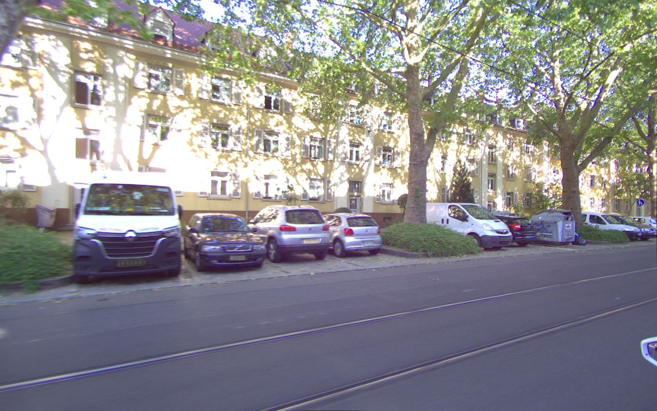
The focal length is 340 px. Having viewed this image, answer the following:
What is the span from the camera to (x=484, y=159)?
34554 mm

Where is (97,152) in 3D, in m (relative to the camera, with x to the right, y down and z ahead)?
(-12.59, -2.89, 18.15)

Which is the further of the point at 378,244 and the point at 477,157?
the point at 477,157

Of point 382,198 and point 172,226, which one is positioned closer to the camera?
point 172,226

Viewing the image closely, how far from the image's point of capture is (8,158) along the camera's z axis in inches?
654

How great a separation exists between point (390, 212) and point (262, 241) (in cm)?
2084

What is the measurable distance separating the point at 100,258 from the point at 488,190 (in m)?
35.5

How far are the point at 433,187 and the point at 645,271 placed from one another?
2265 centimetres

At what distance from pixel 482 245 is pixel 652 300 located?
9266mm

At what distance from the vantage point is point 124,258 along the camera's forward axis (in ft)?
22.0

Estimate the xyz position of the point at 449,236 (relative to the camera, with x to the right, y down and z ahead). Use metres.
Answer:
(4.32, 1.01, 12.32)

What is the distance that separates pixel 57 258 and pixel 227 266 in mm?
3577

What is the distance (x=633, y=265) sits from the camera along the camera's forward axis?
9.71 m

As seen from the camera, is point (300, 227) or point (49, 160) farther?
point (49, 160)

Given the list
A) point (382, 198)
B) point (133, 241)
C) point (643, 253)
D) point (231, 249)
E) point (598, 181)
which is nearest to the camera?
point (133, 241)

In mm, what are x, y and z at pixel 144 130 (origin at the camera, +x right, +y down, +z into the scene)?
(-10682, -4254, 19298)

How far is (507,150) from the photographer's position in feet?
121

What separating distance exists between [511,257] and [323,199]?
15.4 meters

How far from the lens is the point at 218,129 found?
21.5m

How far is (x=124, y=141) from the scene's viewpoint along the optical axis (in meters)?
18.7

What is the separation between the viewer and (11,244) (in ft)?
21.5

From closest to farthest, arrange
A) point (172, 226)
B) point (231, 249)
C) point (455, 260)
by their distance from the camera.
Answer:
point (172, 226)
point (231, 249)
point (455, 260)

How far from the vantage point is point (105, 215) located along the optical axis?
22.7 feet
